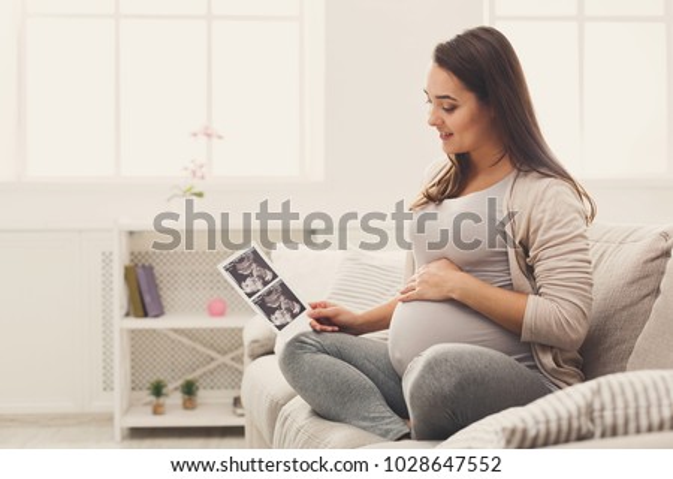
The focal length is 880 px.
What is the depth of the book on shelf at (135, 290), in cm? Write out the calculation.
Edge pixels: (132, 264), (137, 317)
Real size ≈ 21.7 cm
Size in the image = sqrt((137 - 132)^2 + (317 - 264)^2) = 53 px
Depth = focal length * real size / size in the image = 880 * 21.7 / 53 = 360.3 cm
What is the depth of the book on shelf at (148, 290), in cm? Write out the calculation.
Edge pixels: (143, 263), (156, 317)
Real size ≈ 22.3 cm
Size in the image = sqrt((156 - 143)^2 + (317 - 263)^2) = 56 px
Depth = focal length * real size / size in the image = 880 * 22.3 / 56 = 350.4 cm
